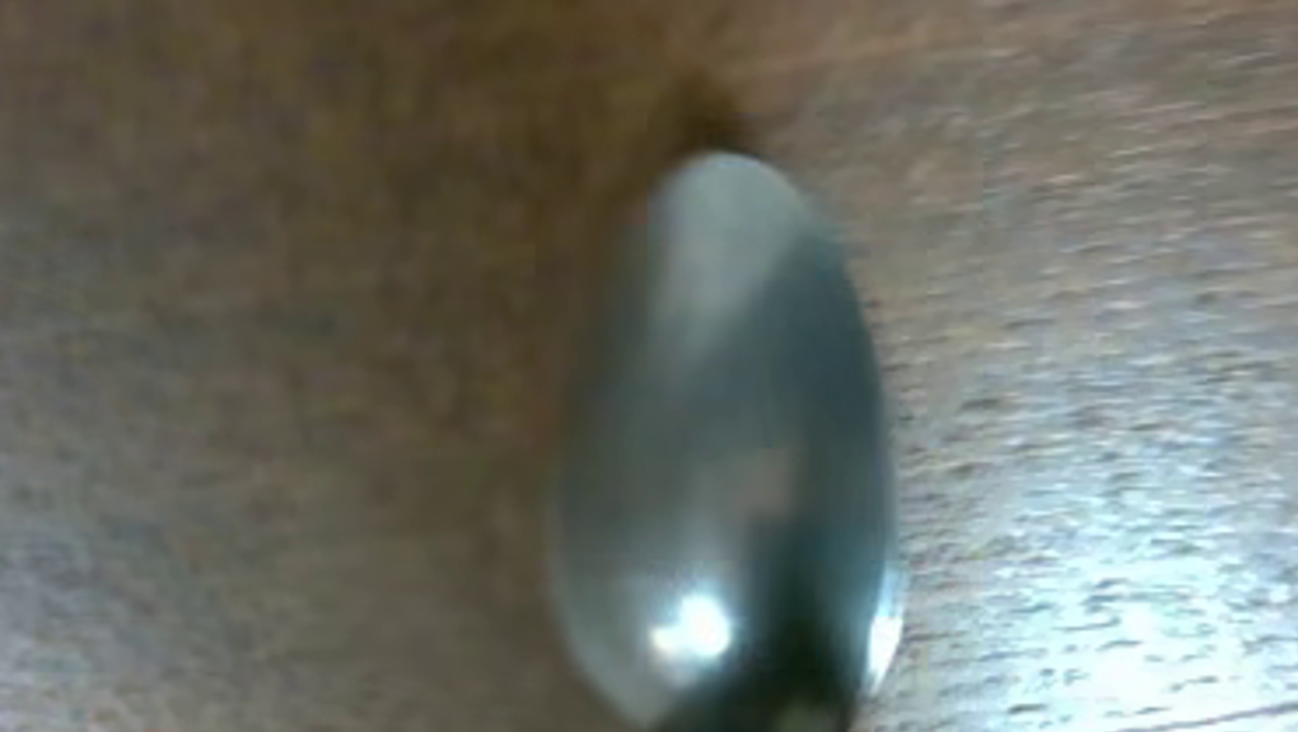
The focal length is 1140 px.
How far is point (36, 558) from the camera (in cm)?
8.6
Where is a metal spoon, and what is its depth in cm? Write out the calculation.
Location: (725, 551)
Edges: (558, 595), (897, 595)
Apparent size = 897 - 558 = 339 px
Actual size ≈ 2.7 cm
Distance from the camera = focal length * actual size / apparent size = 1140 * 2.7 / 339 = 9.1 cm
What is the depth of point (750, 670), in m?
0.089
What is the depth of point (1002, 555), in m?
0.091
